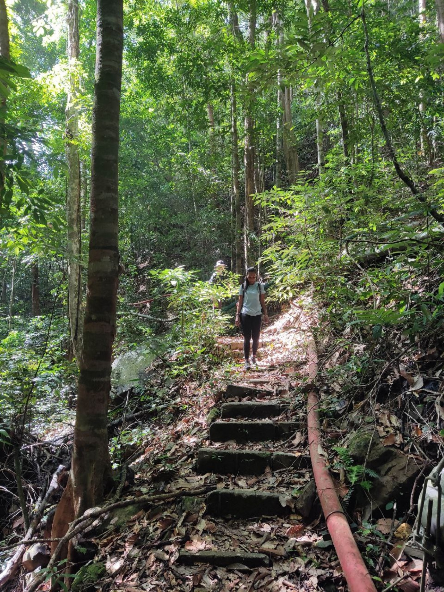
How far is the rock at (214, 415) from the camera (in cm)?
454.3
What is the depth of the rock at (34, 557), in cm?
318.6
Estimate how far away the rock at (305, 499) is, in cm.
283.6
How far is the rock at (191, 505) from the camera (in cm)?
313.1
